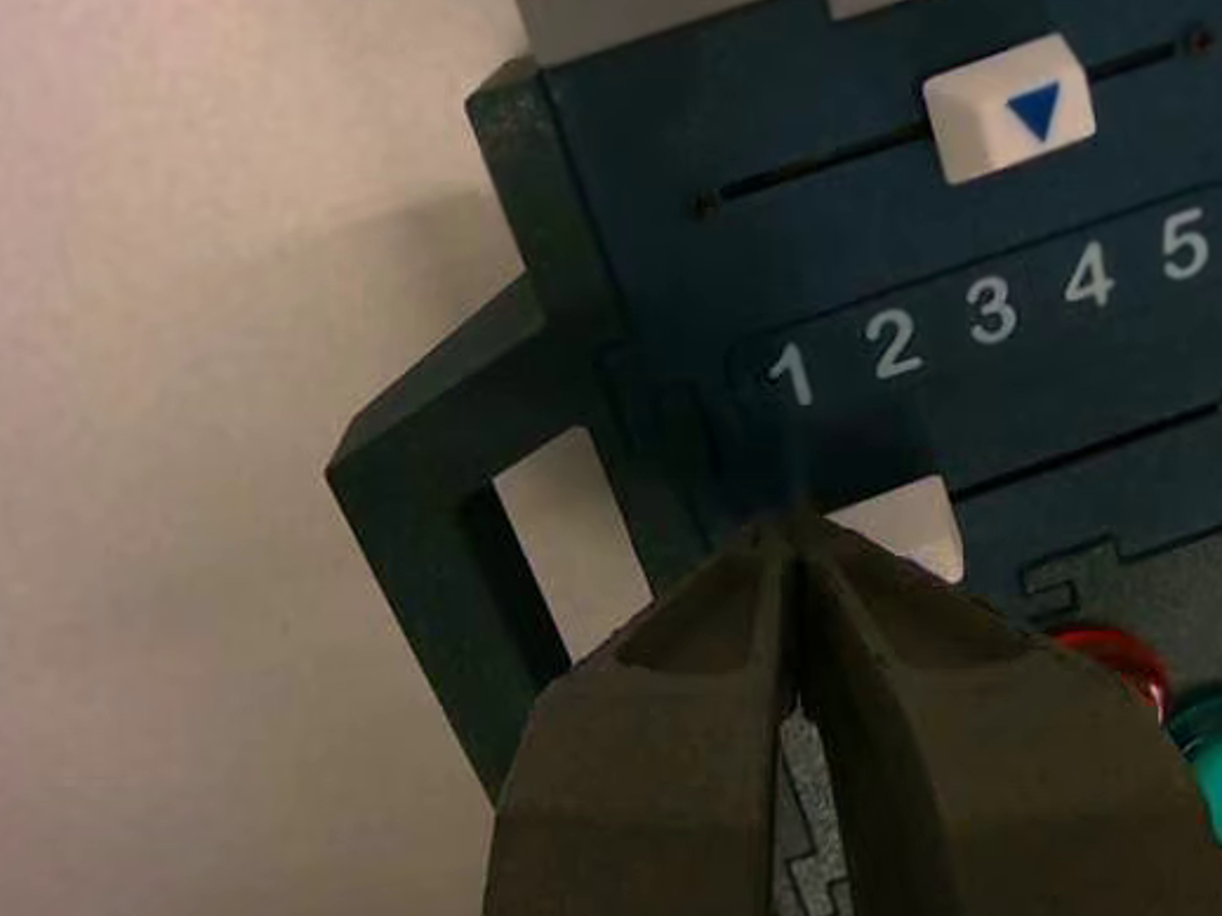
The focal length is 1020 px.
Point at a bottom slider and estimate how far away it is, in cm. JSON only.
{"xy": [912, 516], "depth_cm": 14.6}
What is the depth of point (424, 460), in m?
0.142
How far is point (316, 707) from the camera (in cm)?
25.5
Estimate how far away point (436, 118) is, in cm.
21.0
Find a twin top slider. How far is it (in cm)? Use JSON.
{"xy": [1006, 111], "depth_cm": 12.1}
